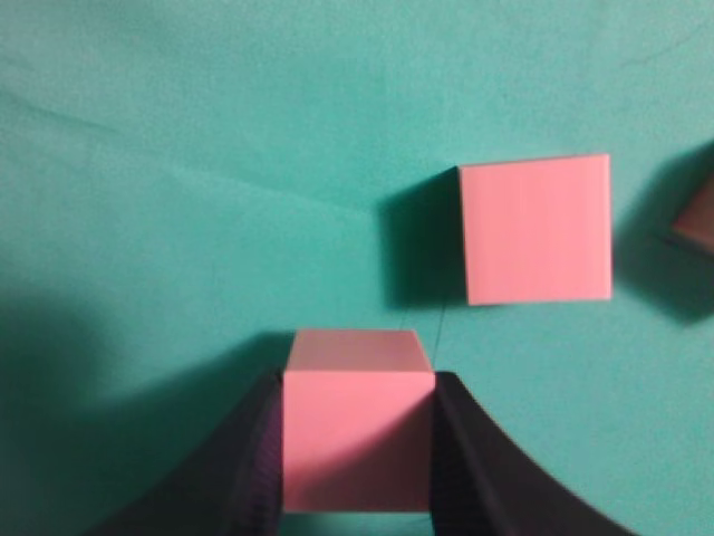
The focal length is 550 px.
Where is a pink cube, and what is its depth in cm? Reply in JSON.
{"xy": [358, 384], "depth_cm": 10.1}
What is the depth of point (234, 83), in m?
0.155
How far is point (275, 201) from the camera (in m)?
0.158
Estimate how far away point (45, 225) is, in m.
0.172
